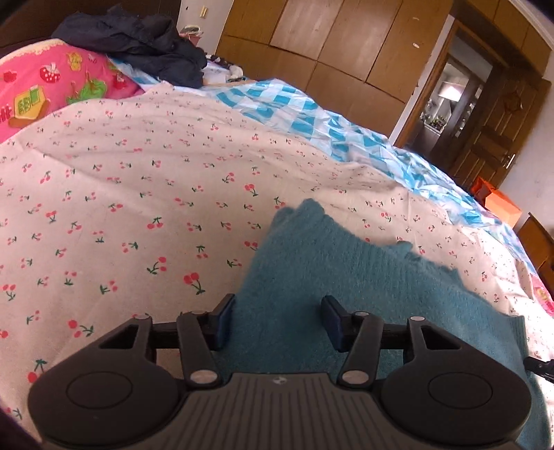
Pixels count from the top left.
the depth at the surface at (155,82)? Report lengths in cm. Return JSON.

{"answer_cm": 47.6}

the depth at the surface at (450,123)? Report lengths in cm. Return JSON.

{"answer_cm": 324.3}

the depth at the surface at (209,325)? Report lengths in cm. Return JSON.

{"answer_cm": 10.0}

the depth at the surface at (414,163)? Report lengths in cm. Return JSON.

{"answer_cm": 86.0}

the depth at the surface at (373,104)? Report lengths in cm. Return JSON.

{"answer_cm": 184.4}

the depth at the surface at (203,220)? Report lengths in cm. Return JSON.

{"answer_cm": 22.7}

